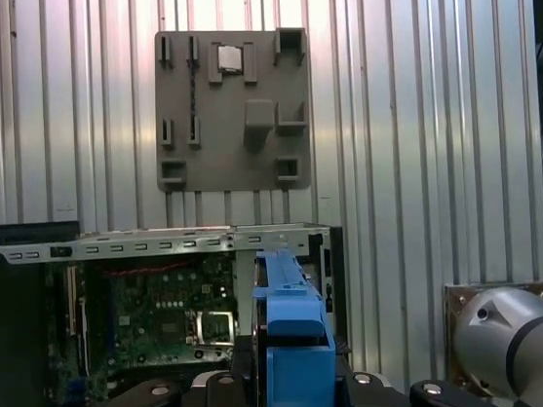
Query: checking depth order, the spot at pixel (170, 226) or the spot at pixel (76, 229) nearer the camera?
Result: The spot at pixel (76, 229), it seems.
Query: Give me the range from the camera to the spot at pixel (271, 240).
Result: I'd estimate 36.1 centimeters.
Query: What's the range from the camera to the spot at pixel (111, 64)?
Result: Maybe 52.1 centimeters.
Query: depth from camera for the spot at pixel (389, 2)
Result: Its depth is about 55.3 centimeters.
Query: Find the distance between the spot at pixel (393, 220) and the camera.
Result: 54.7 centimeters.
